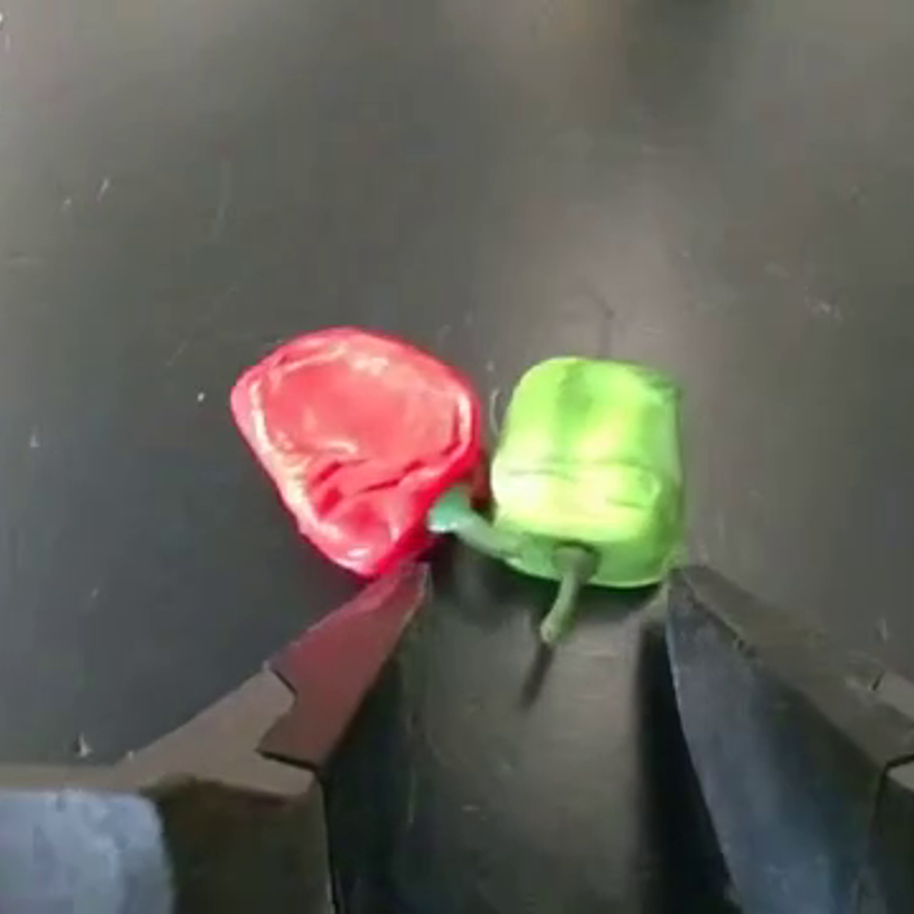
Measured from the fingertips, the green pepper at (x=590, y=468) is 2 cm away.
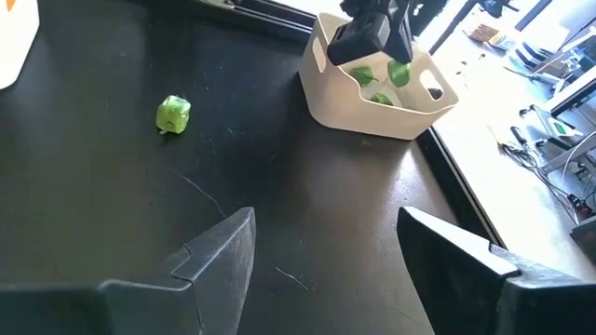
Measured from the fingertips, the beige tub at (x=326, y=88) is 26 cm away.
